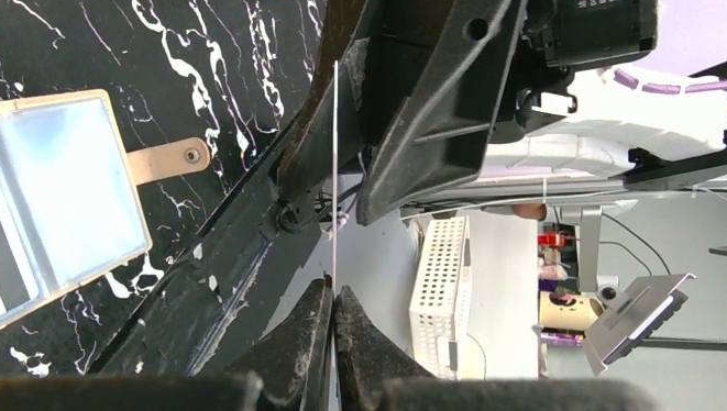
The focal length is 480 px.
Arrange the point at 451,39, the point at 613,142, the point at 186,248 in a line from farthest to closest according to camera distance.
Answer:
the point at 613,142, the point at 186,248, the point at 451,39

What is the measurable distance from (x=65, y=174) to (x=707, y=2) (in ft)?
2.291

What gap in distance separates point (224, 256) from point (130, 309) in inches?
4.15

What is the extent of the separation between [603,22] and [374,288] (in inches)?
21.47

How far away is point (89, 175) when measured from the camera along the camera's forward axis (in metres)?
0.267

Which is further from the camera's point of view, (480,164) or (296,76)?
(296,76)

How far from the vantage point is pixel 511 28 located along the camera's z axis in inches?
7.32

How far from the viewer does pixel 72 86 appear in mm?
266

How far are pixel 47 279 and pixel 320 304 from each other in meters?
0.202

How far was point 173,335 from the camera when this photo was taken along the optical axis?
33.0 centimetres

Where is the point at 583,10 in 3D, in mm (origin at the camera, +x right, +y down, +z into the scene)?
(109, -97, 245)

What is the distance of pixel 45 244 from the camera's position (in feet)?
0.779

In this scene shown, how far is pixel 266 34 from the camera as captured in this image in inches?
18.50

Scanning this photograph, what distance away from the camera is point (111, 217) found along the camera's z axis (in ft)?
0.914

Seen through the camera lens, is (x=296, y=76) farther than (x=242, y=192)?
Yes

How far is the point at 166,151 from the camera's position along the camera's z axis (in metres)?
0.306

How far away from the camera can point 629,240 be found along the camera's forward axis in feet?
2.909

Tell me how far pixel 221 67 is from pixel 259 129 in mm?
69

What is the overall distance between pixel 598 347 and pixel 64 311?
2.886 feet

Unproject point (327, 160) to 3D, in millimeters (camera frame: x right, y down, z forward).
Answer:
(-14, -17, 186)

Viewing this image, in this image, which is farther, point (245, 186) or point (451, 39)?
point (245, 186)

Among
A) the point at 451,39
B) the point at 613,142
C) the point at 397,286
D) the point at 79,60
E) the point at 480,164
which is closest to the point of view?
the point at 451,39

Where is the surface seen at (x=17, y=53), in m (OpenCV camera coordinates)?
(-0.179, -0.079, 0.237)
